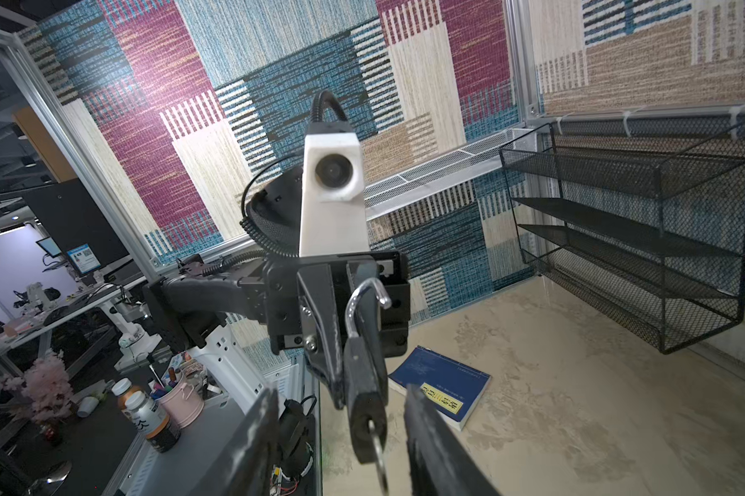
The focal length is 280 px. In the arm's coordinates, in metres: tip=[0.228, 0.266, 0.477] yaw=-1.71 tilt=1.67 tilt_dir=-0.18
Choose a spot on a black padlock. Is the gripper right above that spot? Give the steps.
Black padlock: pixel (364, 387)
Spot straight below the gripper: (347, 424)
Error right in the image ≈ 0.010 m
Error up in the image ≈ 0.003 m
Image right, in the arm's axes = (cos(yaw), sin(yaw)) = (cos(-1.71), sin(-1.71)) = (-0.139, -0.990)
Image up, in the arm's axes = (-sin(yaw), cos(yaw)) = (0.990, -0.139)
Move = error right * image right + error up * image up = 0.010 * (-0.139, -0.990) + 0.003 * (0.990, -0.139) = (0.002, -0.010) m
Target = tip + move = (0.228, 0.266) + (0.002, -0.010) = (0.230, 0.256) m
Length of the move = sqrt(0.002^2 + (-0.010)^2) = 0.010 m
Lined up (within 0.02 m)? 0.010 < 0.02, so yes
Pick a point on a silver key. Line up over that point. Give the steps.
Silver key: pixel (379, 457)
Spot straight below the gripper: (347, 424)
Error right in the image ≈ 0.008 m
Error up in the image ≈ -0.005 m
Image right, in the arm's axes = (cos(yaw), sin(yaw)) = (cos(-1.71), sin(-1.71)) = (-0.139, -0.990)
Image up, in the arm's axes = (-sin(yaw), cos(yaw)) = (0.990, -0.139)
Move = error right * image right + error up * image up = 0.008 * (-0.139, -0.990) + (-0.005) * (0.990, -0.139) = (-0.006, -0.007) m
Target = tip + move = (0.228, 0.266) + (-0.006, -0.007) = (0.222, 0.259) m
Length of the move = sqrt((-0.006)^2 + (-0.007)^2) = 0.009 m
Lined up before moving (within 0.02 m)? 0.009 < 0.02, so yes
